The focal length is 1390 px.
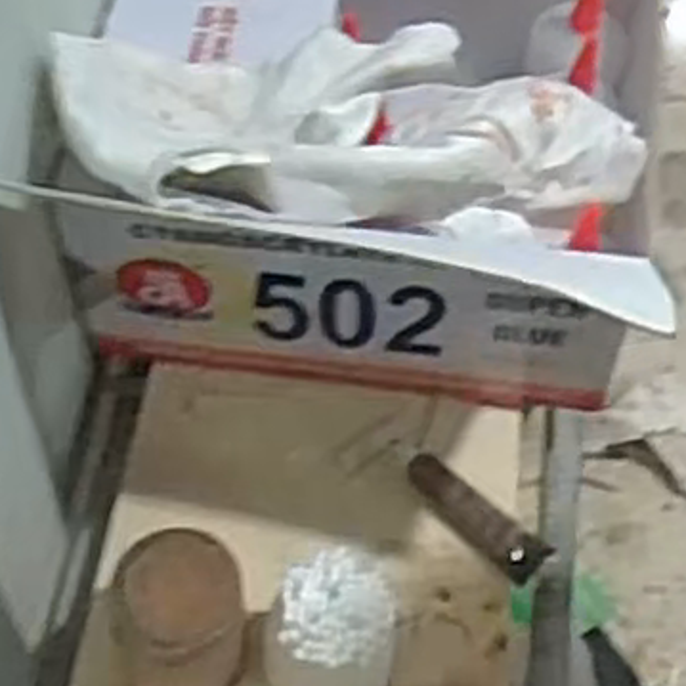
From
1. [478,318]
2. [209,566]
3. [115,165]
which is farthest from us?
[478,318]

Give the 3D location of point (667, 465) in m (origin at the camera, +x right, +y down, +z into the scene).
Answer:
(0.304, 0.114, 1.300)

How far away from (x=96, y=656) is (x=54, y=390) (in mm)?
129

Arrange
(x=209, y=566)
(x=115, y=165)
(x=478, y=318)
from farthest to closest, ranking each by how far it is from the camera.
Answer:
(x=478, y=318) → (x=209, y=566) → (x=115, y=165)

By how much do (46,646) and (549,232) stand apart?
1.062ft

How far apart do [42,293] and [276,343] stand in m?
0.12

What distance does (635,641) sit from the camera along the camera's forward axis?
1207mm

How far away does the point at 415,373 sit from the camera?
724mm

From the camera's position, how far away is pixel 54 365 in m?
0.69

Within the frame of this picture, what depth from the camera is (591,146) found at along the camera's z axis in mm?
634

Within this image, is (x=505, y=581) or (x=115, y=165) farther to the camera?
(x=505, y=581)

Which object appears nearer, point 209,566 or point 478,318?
point 209,566

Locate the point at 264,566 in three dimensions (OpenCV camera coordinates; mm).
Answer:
(-39, 111, 707)

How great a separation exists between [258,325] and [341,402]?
0.06 metres

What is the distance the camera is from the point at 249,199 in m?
0.59

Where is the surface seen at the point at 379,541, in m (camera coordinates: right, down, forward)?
(0.018, 0.098, 0.699)

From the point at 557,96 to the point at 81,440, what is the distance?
0.32m

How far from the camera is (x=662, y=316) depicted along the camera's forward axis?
53.4 cm

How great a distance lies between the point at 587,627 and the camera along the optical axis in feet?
3.98

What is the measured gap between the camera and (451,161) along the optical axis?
23.76 inches

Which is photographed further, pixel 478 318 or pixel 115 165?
pixel 478 318

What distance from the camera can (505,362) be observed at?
0.70 m

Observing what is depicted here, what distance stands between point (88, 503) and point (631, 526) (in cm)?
66.2
